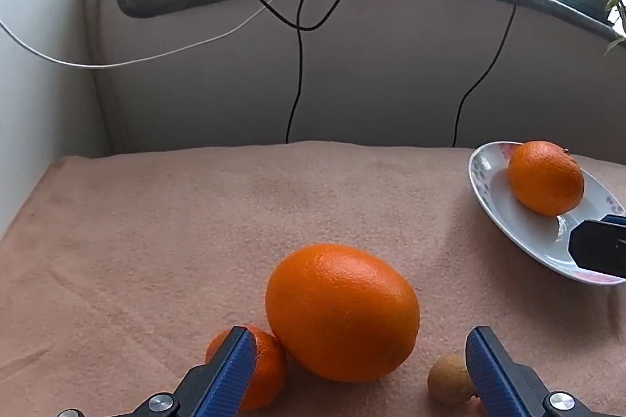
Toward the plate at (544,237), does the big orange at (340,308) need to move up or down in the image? up
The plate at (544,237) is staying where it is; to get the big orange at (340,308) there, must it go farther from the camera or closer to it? farther
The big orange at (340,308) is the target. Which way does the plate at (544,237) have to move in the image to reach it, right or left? left
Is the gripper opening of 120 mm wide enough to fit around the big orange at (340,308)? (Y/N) Y.
